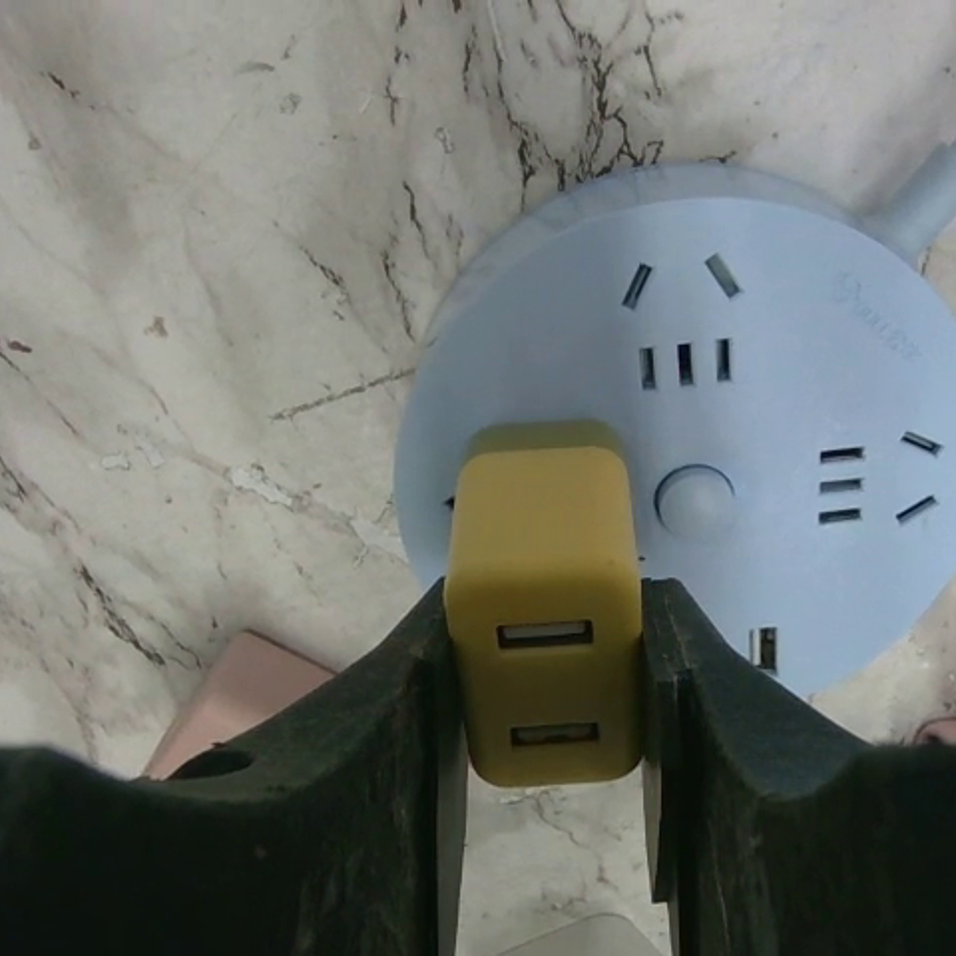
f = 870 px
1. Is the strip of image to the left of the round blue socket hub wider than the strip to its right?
Yes
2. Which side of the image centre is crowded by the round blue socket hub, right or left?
Right
